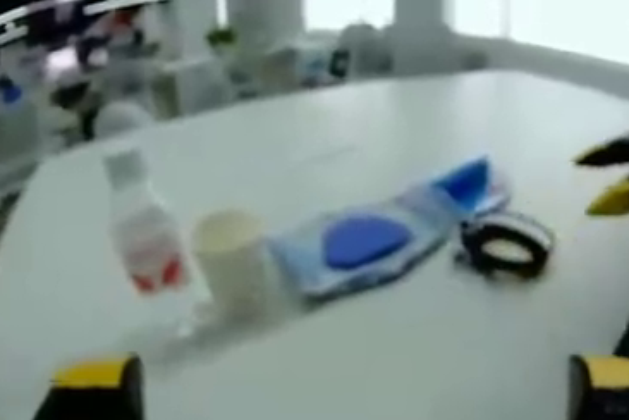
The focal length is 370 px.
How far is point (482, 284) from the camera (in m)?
0.358
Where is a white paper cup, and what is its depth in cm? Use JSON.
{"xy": [227, 238], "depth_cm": 31.0}
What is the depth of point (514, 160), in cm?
66.2
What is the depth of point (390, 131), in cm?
81.9
